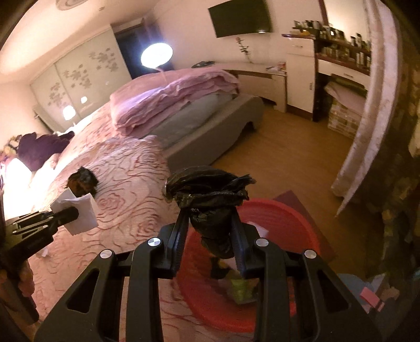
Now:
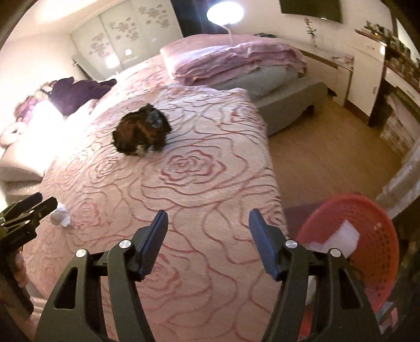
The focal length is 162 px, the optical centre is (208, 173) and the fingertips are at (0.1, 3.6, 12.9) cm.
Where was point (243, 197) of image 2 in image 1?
[131, 218]
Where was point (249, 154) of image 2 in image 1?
[139, 189]
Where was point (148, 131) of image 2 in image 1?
[84, 185]
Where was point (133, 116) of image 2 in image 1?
[74, 176]
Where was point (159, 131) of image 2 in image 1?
[91, 184]
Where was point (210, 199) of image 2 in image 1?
[116, 222]
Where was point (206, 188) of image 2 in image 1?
[114, 216]
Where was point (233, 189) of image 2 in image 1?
[127, 214]
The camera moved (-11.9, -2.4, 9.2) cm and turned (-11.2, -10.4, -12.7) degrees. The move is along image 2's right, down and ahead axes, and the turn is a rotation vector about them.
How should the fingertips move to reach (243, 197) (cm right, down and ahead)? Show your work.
In image 1: (131, 218)
Lens distortion: too large to triangulate
Depth by eye: about 16.0 cm
Right of the camera = (x - centre x) * depth / focal length = (243 - 208) * 16.0 / 162 = 3.5 cm
Down from the camera = (y - centre y) * depth / focal length = (197 - 173) * 16.0 / 162 = 2.4 cm
From the fingertips = (right, down, depth) - fingertips = (3.5, 2.4, 16.0) - (0.1, 3.6, 12.9) = (3.4, -1.2, 3.1) cm
Between the fingers? no
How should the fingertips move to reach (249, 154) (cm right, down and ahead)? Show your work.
In image 1: (139, 189)
Lens distortion: too large to triangulate
Depth by eye: about 19.1 cm
Right of the camera: about 5.0 cm
Down from the camera: about -2.3 cm
From the fingertips = (right, down, depth) - fingertips = (5.0, -2.3, 19.1) - (0.1, 3.6, 12.9) = (4.9, -5.9, 6.2) cm
Between the fingers? no
